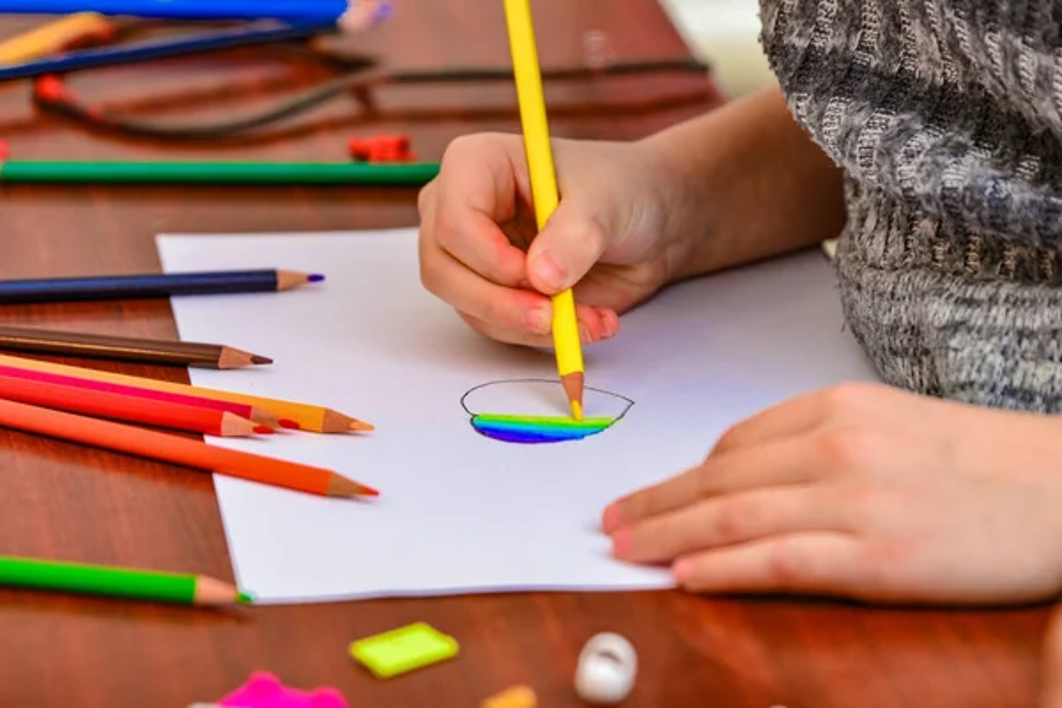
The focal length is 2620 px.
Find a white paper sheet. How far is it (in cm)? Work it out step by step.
Location: (434, 438)
Edge pixels: (216, 443), (869, 379)
Apparent size = √((869 - 216)² + (443 - 379)²) = 656 px
Real size ≈ 19.7 cm
Depth = focal length · real size / apparent size = 2620 · 19.7 / 656 = 78.7 cm
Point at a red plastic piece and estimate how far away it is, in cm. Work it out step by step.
Location: (381, 149)
Edge pixels: (347, 147), (409, 149)
Apparent size = √((409 - 347)² + (149 - 147)²) = 62 px
Real size ≈ 2.3 cm
Depth = focal length · real size / apparent size = 2620 · 2.3 / 62 = 97.2 cm
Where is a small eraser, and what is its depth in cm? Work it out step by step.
Location: (404, 650)
Edge pixels: (351, 655), (455, 643)
Apparent size = √((455 - 351)² + (655 - 643)²) = 105 px
Real size ≈ 2.6 cm
Depth = focal length · real size / apparent size = 2620 · 2.6 / 105 = 64.9 cm
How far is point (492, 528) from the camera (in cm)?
70.6
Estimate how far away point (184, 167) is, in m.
0.936
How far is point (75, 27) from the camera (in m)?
1.042
